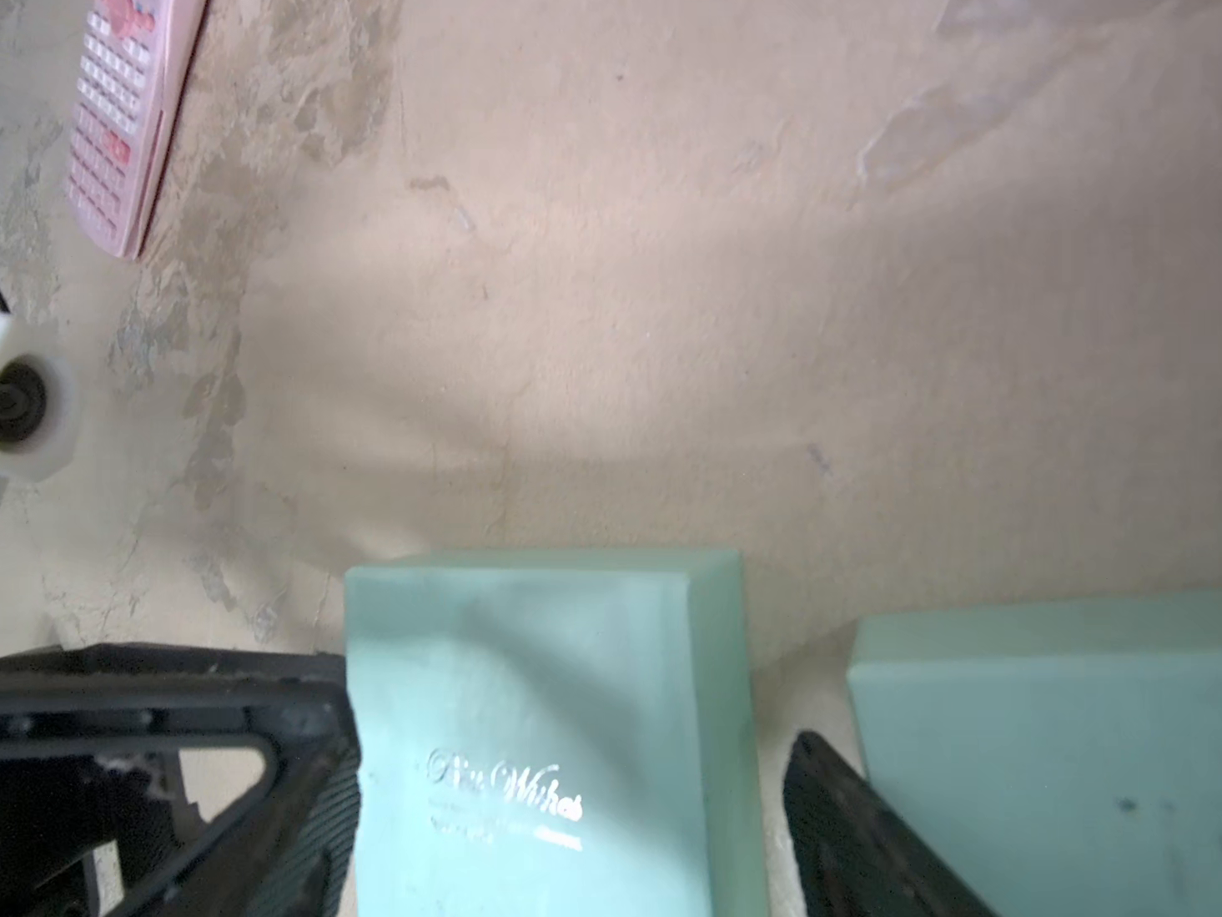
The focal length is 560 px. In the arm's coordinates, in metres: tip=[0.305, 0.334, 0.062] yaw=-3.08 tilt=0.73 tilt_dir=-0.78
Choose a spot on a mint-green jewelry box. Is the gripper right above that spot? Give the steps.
Mint-green jewelry box: pixel (538, 656)
Going straight down, the gripper lands at: (598, 756)
Error right in the picture ≈ -0.013 m
Error up in the picture ≈ 0.015 m
Picture right, in the arm's axes = (cos(yaw), sin(yaw)) = (cos(-3.08), sin(-3.08)) = (-0.998, -0.062)
Picture up, in the arm's axes = (-sin(yaw), cos(yaw)) = (0.062, -0.998)
Move = error right * picture right + error up * picture up = -0.013 * (-0.998, -0.062) + 0.015 * (0.062, -0.998) = (0.014, -0.014) m
Goal = tip + move = (0.305, 0.334) + (0.014, -0.014) = (0.319, 0.320) m
Distance to move = sqrt(0.014^2 + (-0.014)^2) = 0.01980 m
Lined up (within 0.02 m)? 0.01980 < 0.02, so yes
